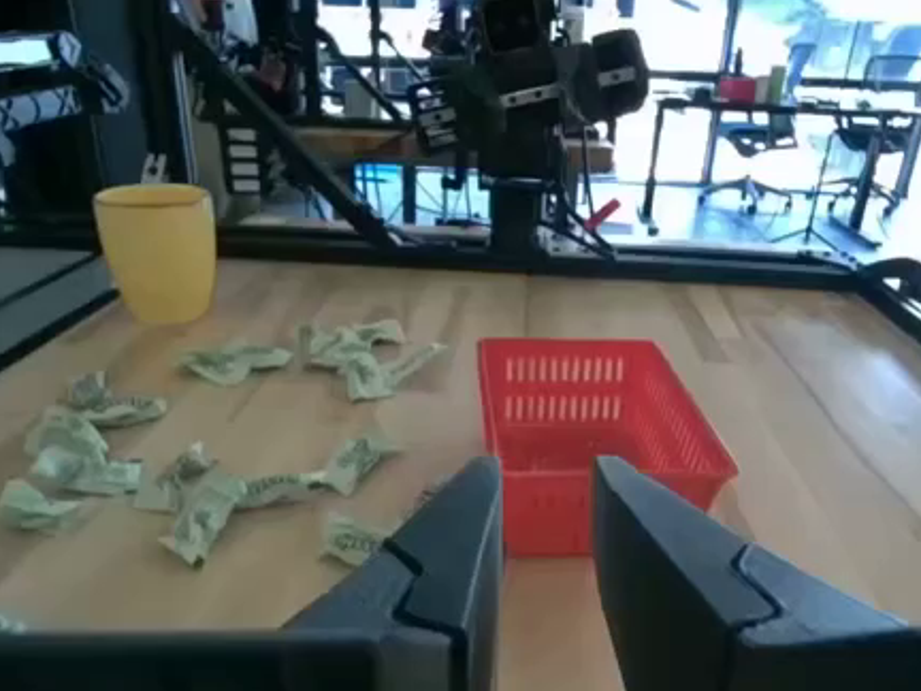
the red basket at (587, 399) L/R of the fingertips: right
lens-to-red basket distance (inches): 17
